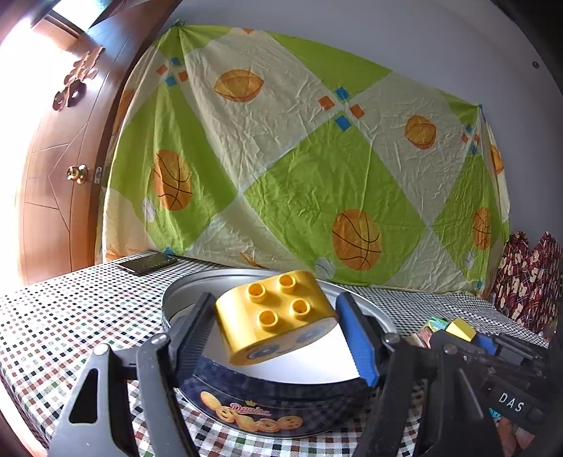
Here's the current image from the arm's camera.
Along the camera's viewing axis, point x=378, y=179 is 514 mm out.
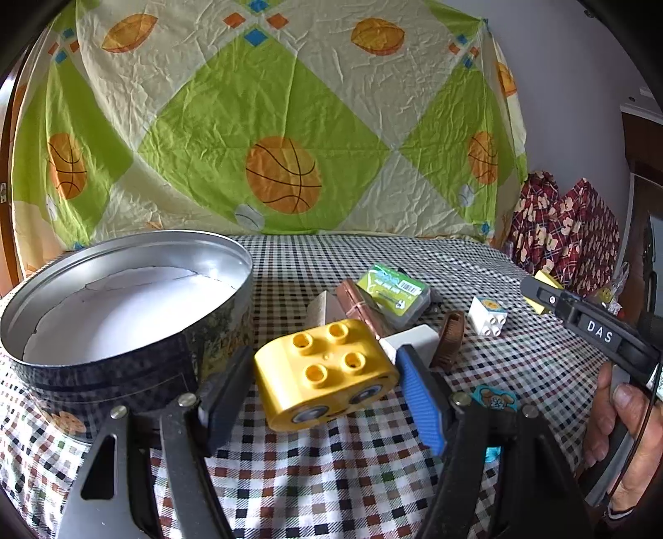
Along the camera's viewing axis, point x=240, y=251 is 245 mm out.
